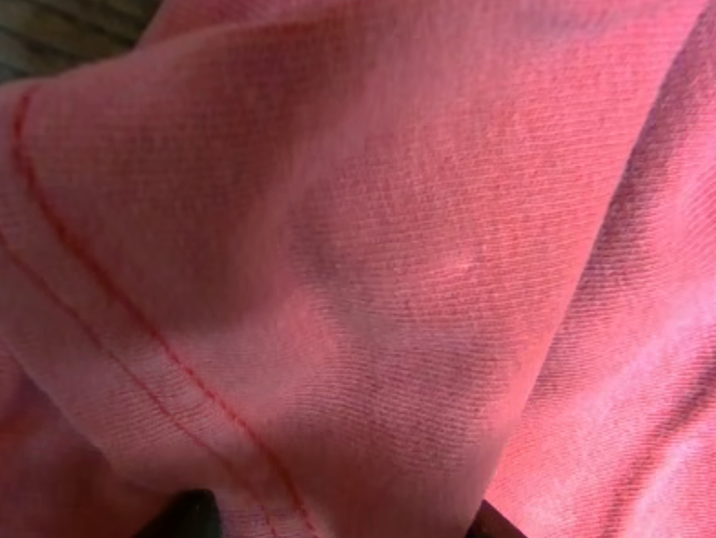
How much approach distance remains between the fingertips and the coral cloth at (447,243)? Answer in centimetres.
Ignoring sideways offset, the coral cloth at (447,243) is ahead of the fingertips along the gripper's axis by 0.8 cm.
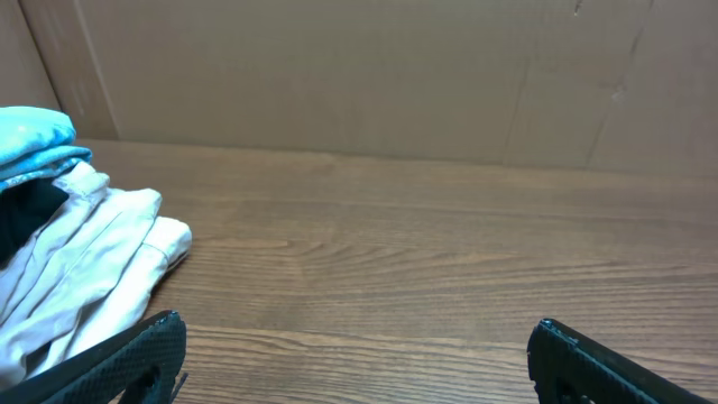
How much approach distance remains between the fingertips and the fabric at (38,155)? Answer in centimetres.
Ignoring sideways offset, the fabric at (38,155) is ahead of the fingertips along the gripper's axis by 19.7 cm.
